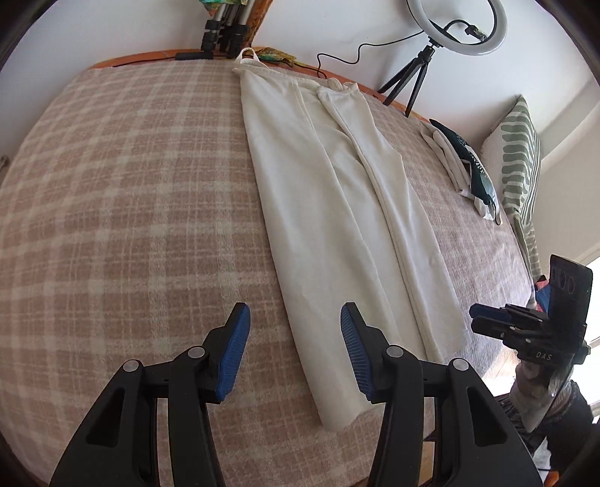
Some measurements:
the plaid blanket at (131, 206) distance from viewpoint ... 5.5 inches.
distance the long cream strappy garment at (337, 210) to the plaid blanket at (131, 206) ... 6.7 inches.
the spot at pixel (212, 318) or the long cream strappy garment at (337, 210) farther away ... The long cream strappy garment at (337, 210).
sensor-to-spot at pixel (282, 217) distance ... 6.8 inches.
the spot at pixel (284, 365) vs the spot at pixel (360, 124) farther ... The spot at pixel (360, 124).
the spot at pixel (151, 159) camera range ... 6.4 inches.
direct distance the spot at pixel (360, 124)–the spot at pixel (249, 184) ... 8.3 inches.
